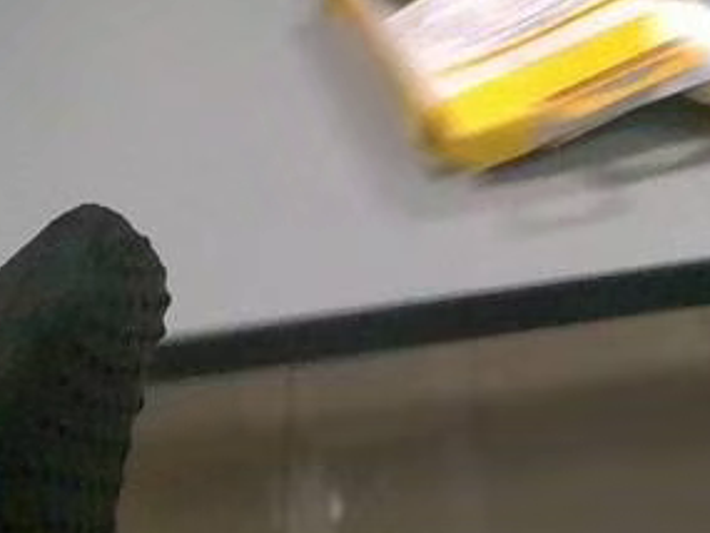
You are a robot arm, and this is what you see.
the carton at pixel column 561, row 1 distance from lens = 32.7 cm.
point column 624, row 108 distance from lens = 29.7 cm.
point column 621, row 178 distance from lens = 30.7 cm.
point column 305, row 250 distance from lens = 30.4 cm.
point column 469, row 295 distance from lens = 27.4 cm.
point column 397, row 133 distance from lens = 35.3 cm.
